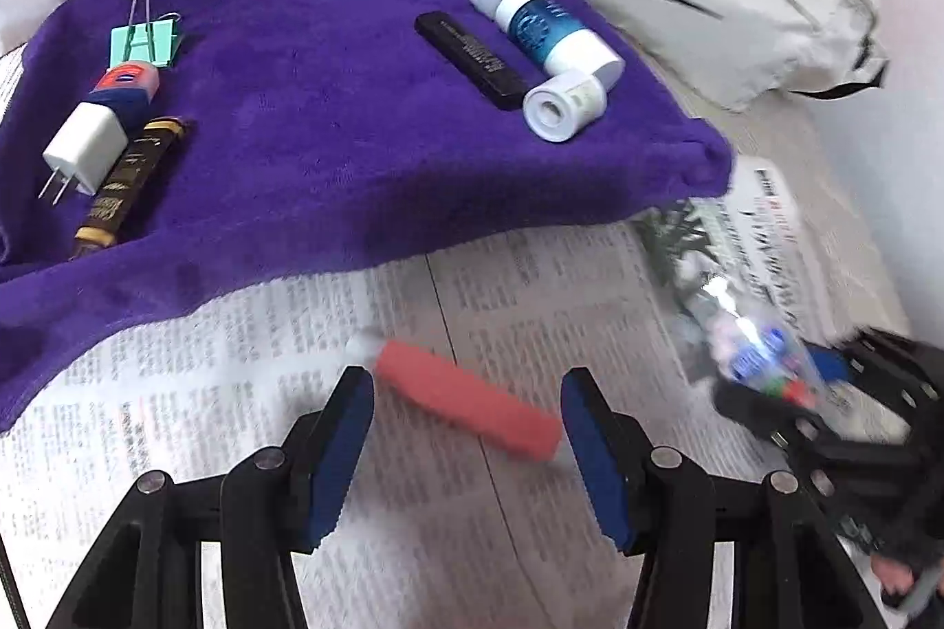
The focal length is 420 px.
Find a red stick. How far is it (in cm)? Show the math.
Position in the image: (467, 401)
Endpoints: (456, 425), (480, 377)
Apparent size = √((480 - 456)² + (425 - 377)²) = 54 px
Real size ≈ 1.7 cm
Distance = focal length · real size / apparent size = 420 · 1.7 / 54 = 13.2 cm
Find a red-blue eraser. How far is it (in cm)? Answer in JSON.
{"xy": [127, 84], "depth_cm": 12.8}
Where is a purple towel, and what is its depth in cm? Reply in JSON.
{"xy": [309, 150], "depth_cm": 16.0}
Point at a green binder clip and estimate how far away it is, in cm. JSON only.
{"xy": [144, 43], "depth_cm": 14.6}
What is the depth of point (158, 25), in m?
0.14
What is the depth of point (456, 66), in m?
0.20
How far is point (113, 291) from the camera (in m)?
0.10
